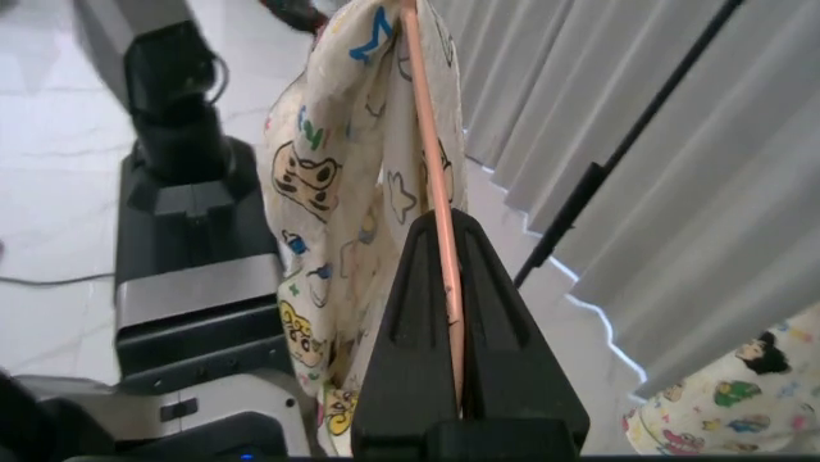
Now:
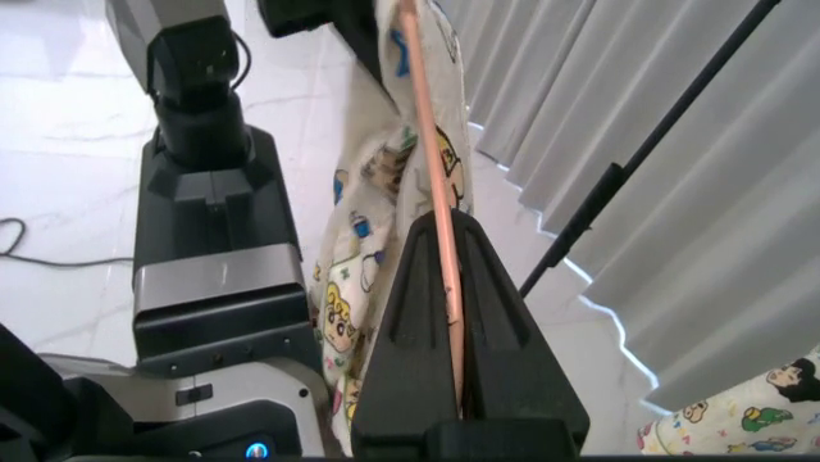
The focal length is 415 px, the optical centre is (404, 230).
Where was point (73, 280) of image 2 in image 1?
[54, 298]
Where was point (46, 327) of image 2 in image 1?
[28, 348]
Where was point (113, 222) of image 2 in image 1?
[94, 238]
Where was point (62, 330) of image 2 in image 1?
[43, 350]
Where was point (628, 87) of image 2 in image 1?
[605, 88]
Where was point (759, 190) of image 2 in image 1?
[734, 185]
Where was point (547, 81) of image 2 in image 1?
[527, 84]
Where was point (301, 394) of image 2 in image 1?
[288, 404]
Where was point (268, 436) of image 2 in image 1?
[256, 448]
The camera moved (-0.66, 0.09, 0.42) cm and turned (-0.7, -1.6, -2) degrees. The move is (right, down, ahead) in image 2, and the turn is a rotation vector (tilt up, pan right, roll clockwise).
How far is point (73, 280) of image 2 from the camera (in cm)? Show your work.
In image 1: (54, 298)
Lens distortion: small
Without the rotation = (54, 298) rotated by (0.7, 1.6, 2) degrees = (72, 280)
Shift in x = 72 − 73 = -1 px, too small to triangulate
Depth ≈ 113.4 cm
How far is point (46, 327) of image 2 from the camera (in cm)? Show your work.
In image 1: (28, 348)
Lens distortion: small
Without the rotation = (28, 348) rotated by (0.7, 1.6, 2) degrees = (46, 327)
Shift in x = 46 − 46 = 0 px, too small to triangulate
Depth ≈ 103.8 cm
